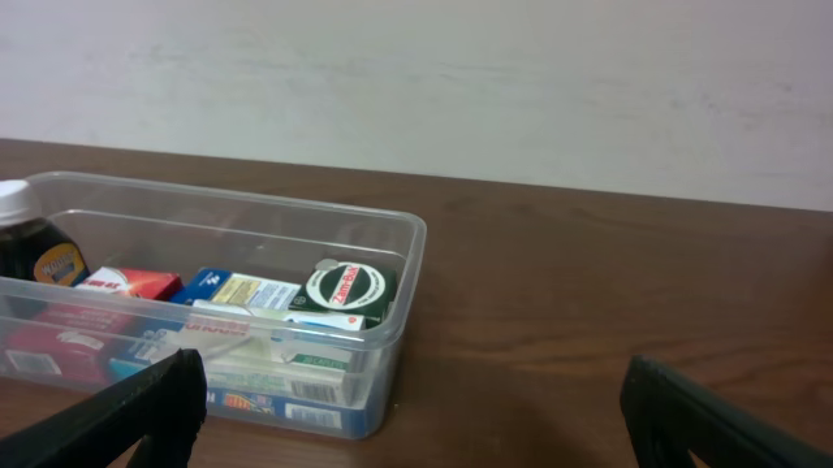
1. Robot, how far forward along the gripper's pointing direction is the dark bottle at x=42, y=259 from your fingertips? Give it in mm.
183 mm along the approach axis.
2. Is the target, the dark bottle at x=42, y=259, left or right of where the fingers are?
Left for the dark bottle at x=42, y=259.
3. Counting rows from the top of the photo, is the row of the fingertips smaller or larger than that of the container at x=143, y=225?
The row number is larger for the fingertips.
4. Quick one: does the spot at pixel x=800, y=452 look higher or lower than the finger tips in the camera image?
The spot at pixel x=800, y=452 is lower in the camera image.
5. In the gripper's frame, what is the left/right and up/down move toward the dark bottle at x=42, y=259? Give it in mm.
Shift 259 mm left and 67 mm down.
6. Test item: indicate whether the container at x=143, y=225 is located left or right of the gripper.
Left, no doubt.
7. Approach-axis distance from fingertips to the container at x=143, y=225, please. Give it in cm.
Approximately 25.0 cm.
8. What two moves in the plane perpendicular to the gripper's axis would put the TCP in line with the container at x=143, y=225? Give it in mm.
The gripper should go 229 mm left and 70 mm down.
